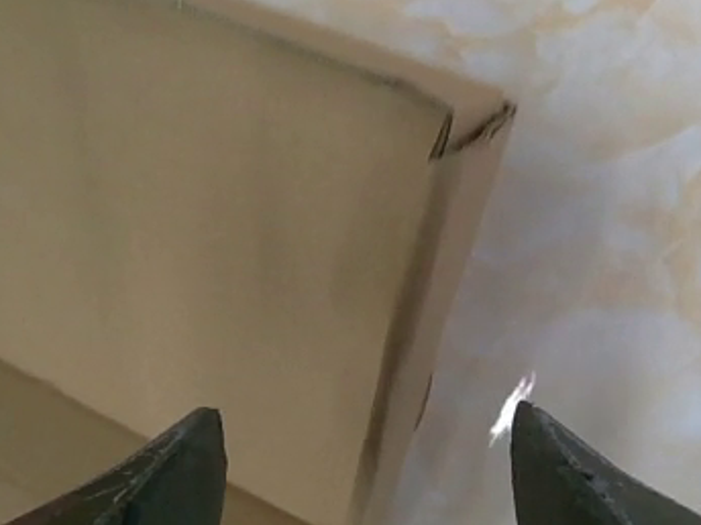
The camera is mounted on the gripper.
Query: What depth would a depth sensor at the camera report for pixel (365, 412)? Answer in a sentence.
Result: Along the camera's viewing axis, pixel (365, 412) is 18.3 centimetres out.
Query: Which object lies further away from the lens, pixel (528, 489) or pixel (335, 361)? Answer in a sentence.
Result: Of pixel (528, 489) and pixel (335, 361), the more distant from the viewpoint is pixel (335, 361).
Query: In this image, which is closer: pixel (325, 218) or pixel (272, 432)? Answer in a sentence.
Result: For pixel (325, 218) versus pixel (272, 432), closer to the camera is pixel (325, 218).
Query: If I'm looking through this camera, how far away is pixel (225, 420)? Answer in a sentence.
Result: As far as I can tell, pixel (225, 420) is 21.0 centimetres from the camera.
